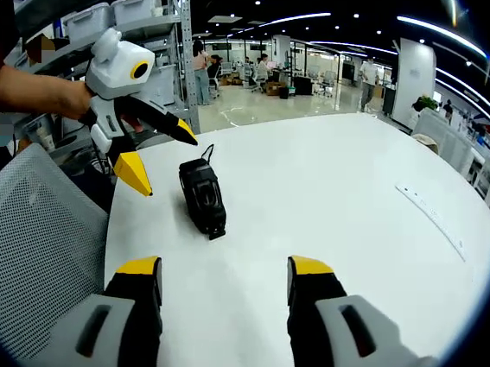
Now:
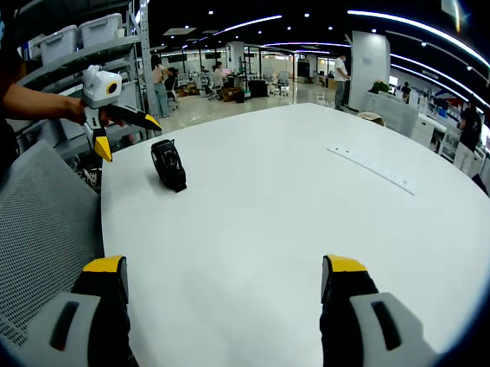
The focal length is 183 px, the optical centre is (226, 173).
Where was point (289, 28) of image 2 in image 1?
[337, 27]
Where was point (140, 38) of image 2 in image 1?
[181, 18]
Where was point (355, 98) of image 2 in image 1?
[399, 110]
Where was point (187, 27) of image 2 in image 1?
[232, 15]
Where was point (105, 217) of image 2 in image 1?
[111, 254]
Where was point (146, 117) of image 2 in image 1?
[179, 122]
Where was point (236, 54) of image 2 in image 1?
[282, 48]
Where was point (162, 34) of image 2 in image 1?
[207, 20]
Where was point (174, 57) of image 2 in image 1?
[218, 45]
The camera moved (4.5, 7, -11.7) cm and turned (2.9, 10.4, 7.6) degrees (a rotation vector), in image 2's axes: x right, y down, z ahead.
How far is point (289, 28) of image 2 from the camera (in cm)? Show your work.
In image 1: (337, 27)
Lens distortion: too large to triangulate
Depth: about 430.9 cm
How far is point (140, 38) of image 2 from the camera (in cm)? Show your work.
In image 1: (181, 18)
Lens distortion: too large to triangulate
Depth: about 72.8 cm
